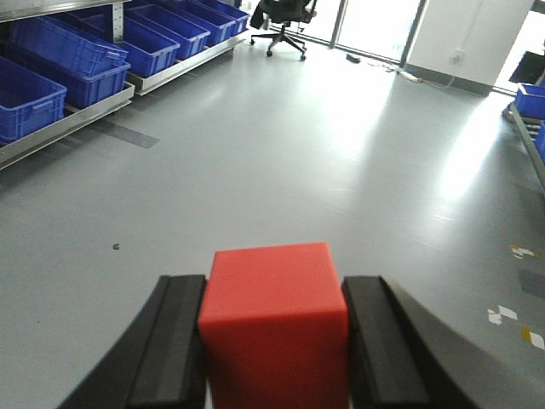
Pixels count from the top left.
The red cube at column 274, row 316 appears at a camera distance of 3.5 inches.
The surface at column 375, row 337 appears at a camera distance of 3.5 inches.
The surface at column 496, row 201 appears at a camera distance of 96.0 inches.
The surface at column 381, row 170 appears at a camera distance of 99.0 inches.
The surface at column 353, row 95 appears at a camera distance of 141.9 inches.
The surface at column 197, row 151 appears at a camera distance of 91.0 inches.
